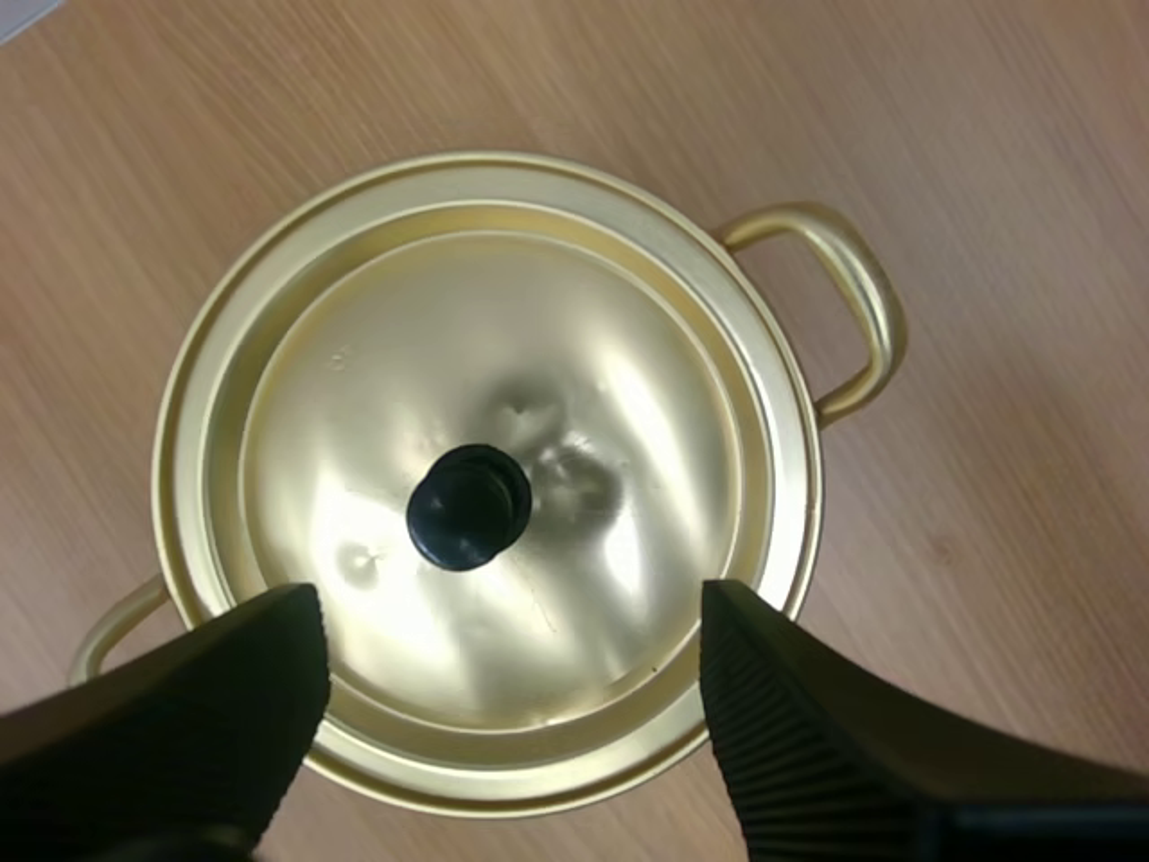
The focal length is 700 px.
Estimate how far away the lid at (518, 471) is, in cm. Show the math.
True span ≈ 17.1 cm
Endpoints: (184, 341), (808, 584)
Apparent span = √((808 - 184)² + (584 - 341)²) = 670 px
Distance = focal length · true span / apparent span = 700 · 17.1 / 670 = 17.9 cm
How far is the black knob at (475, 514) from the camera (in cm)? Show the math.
True span ≈ 2.5 cm
Endpoints: (429, 468), (507, 547)
Apparent span = √((507 - 429)² + (547 - 468)²) = 111 px
Distance = focal length · true span / apparent span = 700 · 2.5 / 111 = 15.8 cm
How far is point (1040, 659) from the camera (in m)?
0.250
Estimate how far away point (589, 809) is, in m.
0.255
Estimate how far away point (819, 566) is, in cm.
25.0
